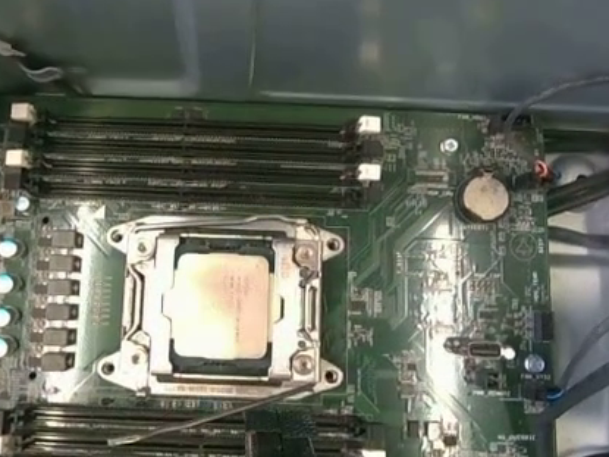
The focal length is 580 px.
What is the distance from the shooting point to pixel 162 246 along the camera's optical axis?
0.807ft

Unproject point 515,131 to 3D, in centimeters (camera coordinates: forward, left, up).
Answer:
(27.8, -9.7, 4.5)

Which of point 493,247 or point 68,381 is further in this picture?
point 493,247

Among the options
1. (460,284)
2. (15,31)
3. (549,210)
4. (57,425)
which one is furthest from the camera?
(549,210)

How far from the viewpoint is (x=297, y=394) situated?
9.85 inches

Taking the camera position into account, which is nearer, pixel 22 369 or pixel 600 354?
pixel 22 369

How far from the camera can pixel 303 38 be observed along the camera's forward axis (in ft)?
0.68

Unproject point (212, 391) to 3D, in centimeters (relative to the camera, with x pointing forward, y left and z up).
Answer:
(24.5, 4.0, -6.9)

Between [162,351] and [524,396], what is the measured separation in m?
0.16

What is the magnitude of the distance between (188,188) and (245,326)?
6.6 centimetres

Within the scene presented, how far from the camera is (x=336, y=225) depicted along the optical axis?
0.863 feet

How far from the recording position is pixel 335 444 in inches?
9.67

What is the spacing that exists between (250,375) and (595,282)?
17.0cm

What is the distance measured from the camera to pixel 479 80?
245 millimetres

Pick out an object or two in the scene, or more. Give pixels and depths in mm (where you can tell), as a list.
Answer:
- thin wire lever (203, 419)
- cpu (219, 297): 244 mm

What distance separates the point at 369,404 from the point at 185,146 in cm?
13.8

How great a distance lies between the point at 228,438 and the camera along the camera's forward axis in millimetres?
243

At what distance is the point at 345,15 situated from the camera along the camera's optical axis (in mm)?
191
